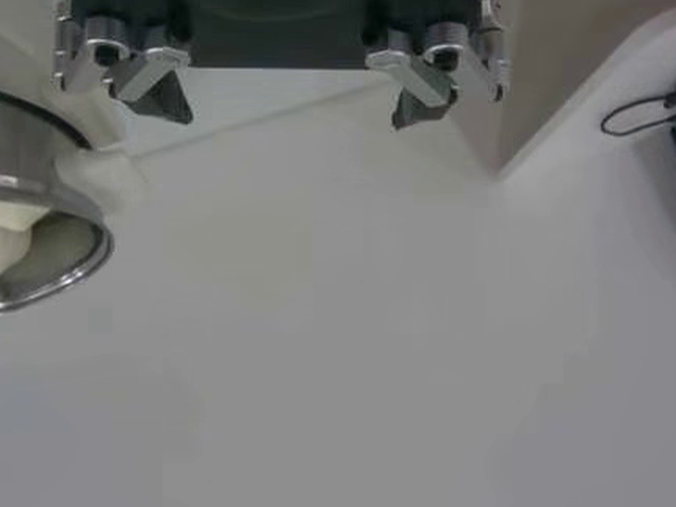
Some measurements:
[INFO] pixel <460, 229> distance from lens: 29 in
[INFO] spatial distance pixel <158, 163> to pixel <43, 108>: 16 in
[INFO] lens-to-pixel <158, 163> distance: 28 in
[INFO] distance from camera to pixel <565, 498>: 26 in
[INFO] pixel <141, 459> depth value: 25 in
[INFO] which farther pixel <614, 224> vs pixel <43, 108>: pixel <614, 224>
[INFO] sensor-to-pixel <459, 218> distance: 29 in
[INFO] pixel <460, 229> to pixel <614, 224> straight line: 9 in
